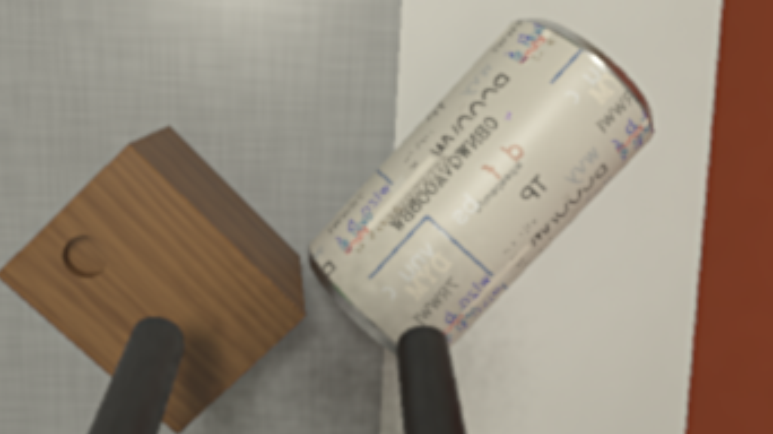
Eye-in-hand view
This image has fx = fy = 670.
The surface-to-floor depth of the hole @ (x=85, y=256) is 0.6cm.
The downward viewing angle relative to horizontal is 75 deg.
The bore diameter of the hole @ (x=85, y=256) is 1.4cm.
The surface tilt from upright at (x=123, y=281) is 90 deg.
